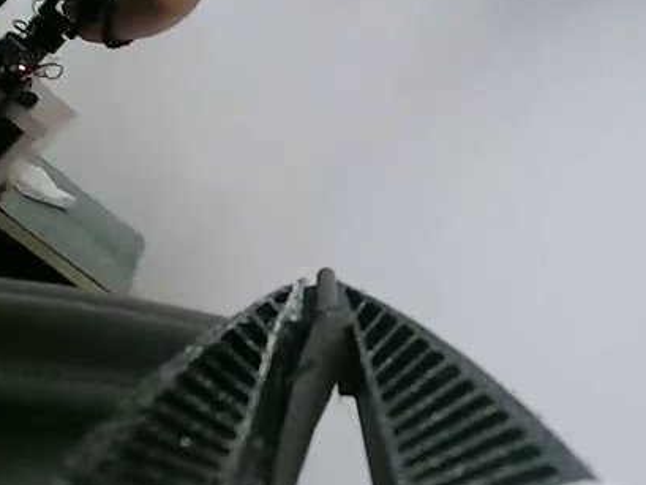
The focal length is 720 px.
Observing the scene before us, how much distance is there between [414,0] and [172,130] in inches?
22.68

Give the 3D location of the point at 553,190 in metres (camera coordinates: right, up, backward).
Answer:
(0.303, 0.068, -0.921)

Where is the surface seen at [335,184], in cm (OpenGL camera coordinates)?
(2.4, 11.2, -137.1)

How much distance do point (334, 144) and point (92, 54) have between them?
0.551 metres

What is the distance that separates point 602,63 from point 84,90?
104.9 cm

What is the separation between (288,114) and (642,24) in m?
0.782

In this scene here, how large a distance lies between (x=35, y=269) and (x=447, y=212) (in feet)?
2.170

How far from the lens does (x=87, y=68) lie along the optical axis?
1529mm

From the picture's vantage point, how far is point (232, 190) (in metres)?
1.491

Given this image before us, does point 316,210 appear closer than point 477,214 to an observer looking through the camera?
No

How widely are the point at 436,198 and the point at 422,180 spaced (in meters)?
0.065

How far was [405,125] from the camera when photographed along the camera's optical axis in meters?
1.319

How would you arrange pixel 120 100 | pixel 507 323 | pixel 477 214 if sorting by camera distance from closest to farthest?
1. pixel 507 323
2. pixel 477 214
3. pixel 120 100

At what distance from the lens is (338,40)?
1.533 metres

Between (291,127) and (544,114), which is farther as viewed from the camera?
(291,127)

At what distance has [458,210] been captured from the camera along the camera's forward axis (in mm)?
1053

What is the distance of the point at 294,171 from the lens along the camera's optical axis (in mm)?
1451

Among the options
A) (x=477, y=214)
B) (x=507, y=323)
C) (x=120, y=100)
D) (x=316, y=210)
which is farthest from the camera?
(x=120, y=100)

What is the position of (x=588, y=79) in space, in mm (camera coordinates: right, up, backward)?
(389, 238, -1015)

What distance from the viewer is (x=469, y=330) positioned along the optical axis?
884 mm

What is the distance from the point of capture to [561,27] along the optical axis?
1.162m

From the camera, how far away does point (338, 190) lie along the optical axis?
135.3 cm

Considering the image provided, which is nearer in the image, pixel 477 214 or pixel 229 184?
pixel 477 214
